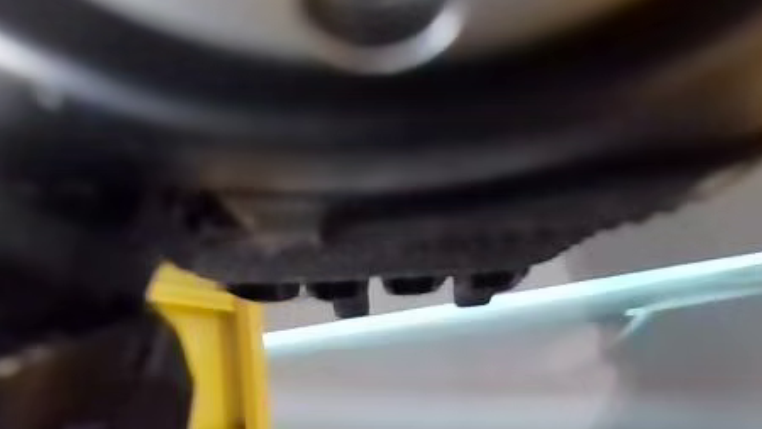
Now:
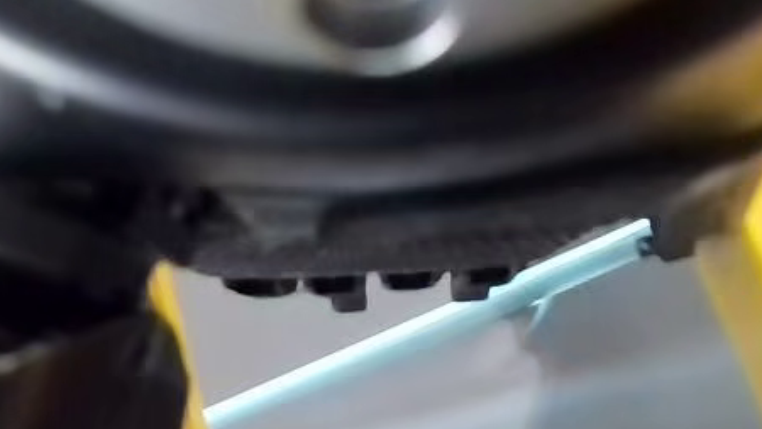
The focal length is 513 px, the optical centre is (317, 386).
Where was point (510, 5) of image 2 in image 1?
moved
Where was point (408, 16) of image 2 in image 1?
moved
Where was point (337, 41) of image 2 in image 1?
moved
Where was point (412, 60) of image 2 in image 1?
moved
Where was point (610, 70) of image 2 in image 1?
on the gripper
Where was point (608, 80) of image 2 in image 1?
on the gripper
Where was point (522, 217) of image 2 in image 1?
on the gripper
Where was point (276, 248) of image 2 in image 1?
on the gripper
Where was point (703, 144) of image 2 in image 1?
on the gripper
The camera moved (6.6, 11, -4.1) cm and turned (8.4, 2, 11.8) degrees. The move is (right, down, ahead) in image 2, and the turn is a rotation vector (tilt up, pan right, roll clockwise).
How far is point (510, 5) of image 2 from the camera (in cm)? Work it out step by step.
Match in image 1: it moved, so can't triangulate
Estimated depth ≈ 4.4 cm
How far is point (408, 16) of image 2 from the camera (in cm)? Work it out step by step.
Match in image 1: it moved, so can't triangulate
Estimated depth ≈ 4.5 cm
